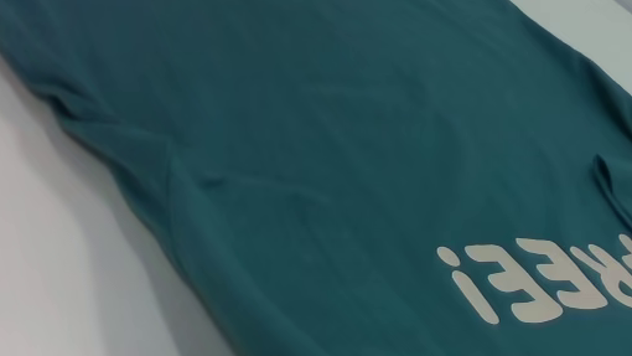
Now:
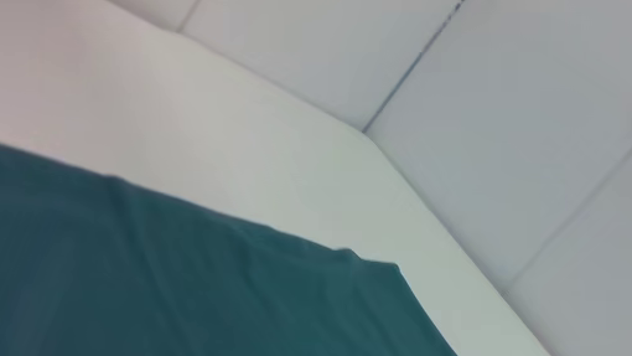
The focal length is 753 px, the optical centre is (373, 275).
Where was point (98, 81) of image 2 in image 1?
out of view
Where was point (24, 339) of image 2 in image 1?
[162, 79]
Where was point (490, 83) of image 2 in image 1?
out of view
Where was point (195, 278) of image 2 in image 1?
[319, 29]
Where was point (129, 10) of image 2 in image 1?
out of view
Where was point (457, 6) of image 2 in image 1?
out of view
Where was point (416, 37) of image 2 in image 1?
out of view
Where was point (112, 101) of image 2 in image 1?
out of view
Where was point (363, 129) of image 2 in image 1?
out of view
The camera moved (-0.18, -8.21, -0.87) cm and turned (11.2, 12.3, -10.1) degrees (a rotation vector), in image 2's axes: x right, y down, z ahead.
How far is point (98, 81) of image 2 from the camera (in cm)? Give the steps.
Same point in image 1: out of view, so can't triangulate
Estimated depth ~ 69.3 cm
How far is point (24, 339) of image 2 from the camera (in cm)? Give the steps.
Same point in image 1: (162, 79)
Lens distortion: small
With the camera's turn undone = (162, 79) rotated by (-11.2, -12.3, 10.1) degrees = (14, 171)
Parallax in y = 171 - 339 = -168 px
Pixels from centre = 171 - 275 = -104 px
Depth = (focal length * move down - pixels from centre * move ahead) / parallax = (753 * (-8.21) - (-104) * (-0.87)) / (-168) = (-6182.13 - 90.48) / (-168) = -6272.61 / (-168) = 37.3 cm
